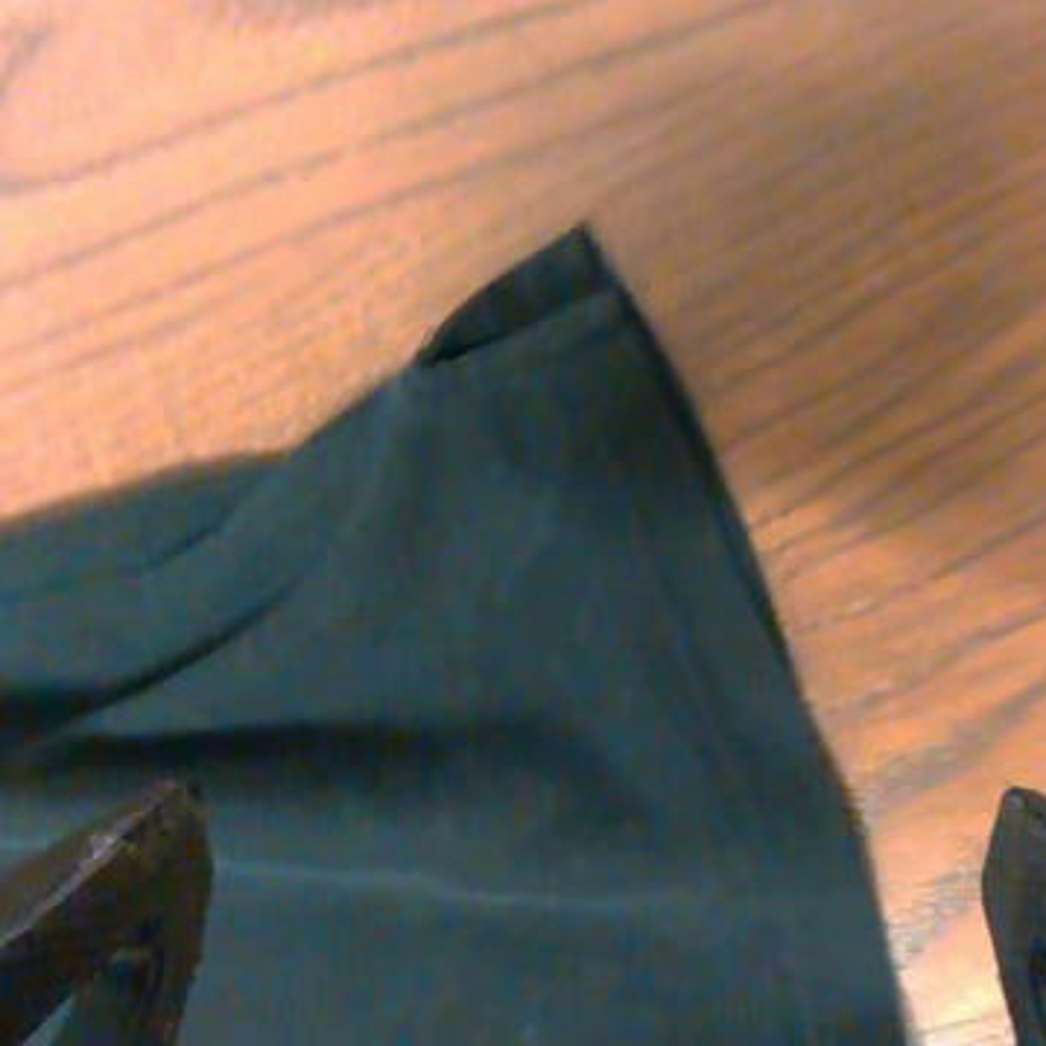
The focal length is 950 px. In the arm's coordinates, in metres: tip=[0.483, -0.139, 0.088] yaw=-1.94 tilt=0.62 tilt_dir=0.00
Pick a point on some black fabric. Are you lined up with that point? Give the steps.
Black fabric: at (416, 626)
Going straight down, the gripper lands at: (719, 761)
Gap right in the image ≈ -0.065 m
Gap up in the image ≈ 0.026 m
Image right, in the arm's axes = (cos(yaw), sin(yaw)) = (cos(-1.94), sin(-1.94)) = (-0.361, -0.933)
Image up, in the arm's axes = (-sin(yaw), cos(yaw)) = (0.933, -0.361)
Move = gap right * image right + gap up * image up = -0.065 * (-0.361, -0.933) + 0.026 * (0.933, -0.361) = (0.048, 0.051) m
Goal = tip + move = (0.483, -0.139) + (0.048, 0.051) = (0.531, -0.088) m
Distance to move = sqrt(0.048^2 + 0.051^2) = 0.070 m
Lined up (within 0.02 m)? 0.070 >= 0.02, so no
